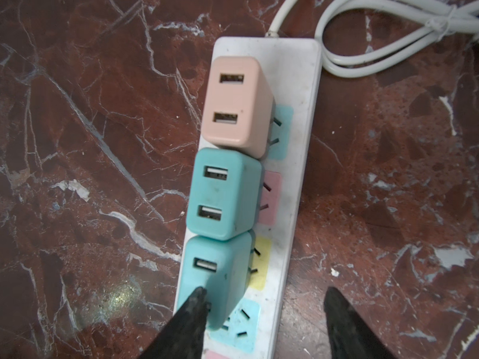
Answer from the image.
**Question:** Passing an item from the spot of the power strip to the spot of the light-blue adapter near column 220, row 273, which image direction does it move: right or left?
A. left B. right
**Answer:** A.

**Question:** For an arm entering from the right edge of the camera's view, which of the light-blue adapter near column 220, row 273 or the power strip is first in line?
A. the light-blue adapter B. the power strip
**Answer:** B.

